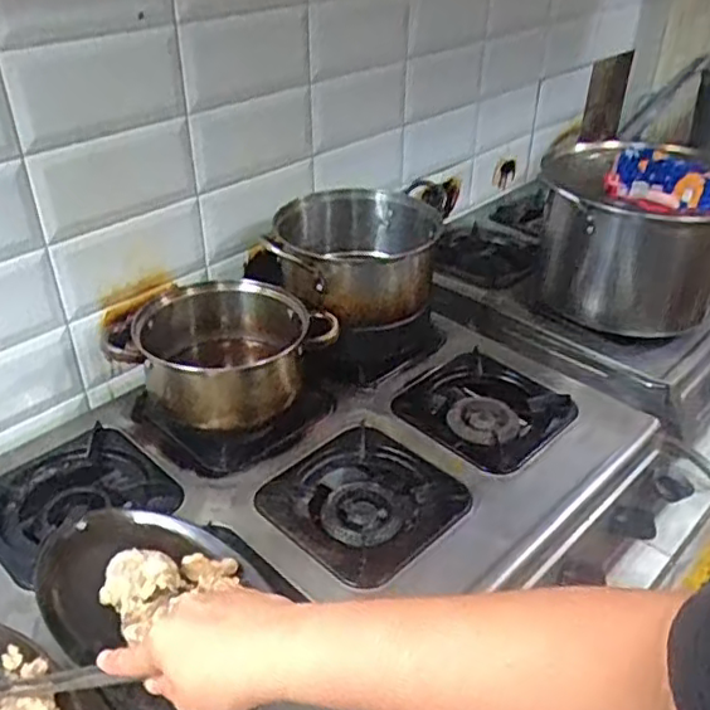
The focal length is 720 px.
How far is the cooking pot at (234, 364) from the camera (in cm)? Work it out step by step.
Edge pixels: (101, 338), (338, 338)
Real size ~ 27.3 cm
Size in the image = 338 - 101 = 237 px
Depth = focal length * real size / size in the image = 720 * 27.3 / 237 = 82.9 cm
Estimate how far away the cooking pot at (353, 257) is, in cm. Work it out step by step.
Edge pixels: (262, 243), (437, 243)
Real size ~ 22.7 cm
Size in the image = 437 - 262 = 175 px
Depth = focal length * real size / size in the image = 720 * 22.7 / 175 = 93.4 cm
